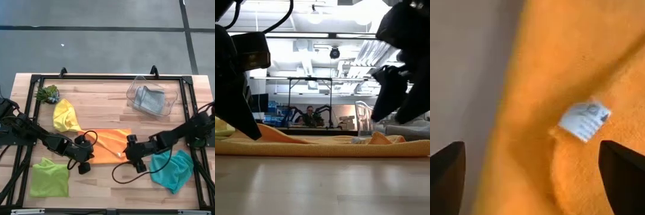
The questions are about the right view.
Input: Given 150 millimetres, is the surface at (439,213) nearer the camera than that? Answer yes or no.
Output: Yes
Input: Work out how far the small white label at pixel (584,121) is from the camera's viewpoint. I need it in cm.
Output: Around 15 centimetres
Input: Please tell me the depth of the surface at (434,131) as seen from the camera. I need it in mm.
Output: Around 147 millimetres
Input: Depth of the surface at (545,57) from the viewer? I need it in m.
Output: Around 0.17 metres
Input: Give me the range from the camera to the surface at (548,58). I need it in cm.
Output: Around 17 centimetres
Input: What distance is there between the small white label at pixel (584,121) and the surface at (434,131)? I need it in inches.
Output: Around 3 inches
